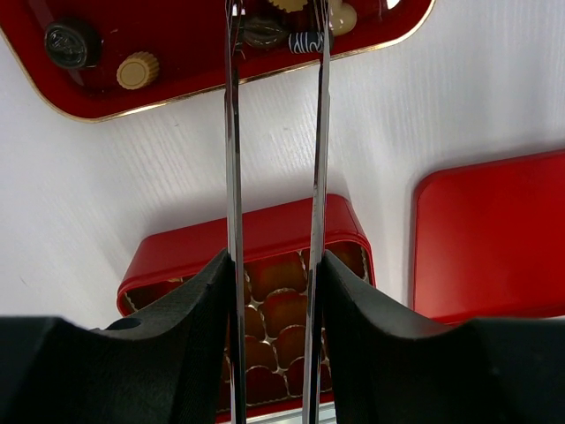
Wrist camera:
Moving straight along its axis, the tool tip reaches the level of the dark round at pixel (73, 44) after 5 in.
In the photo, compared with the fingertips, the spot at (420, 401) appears lower.
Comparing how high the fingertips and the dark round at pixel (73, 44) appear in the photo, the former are lower.
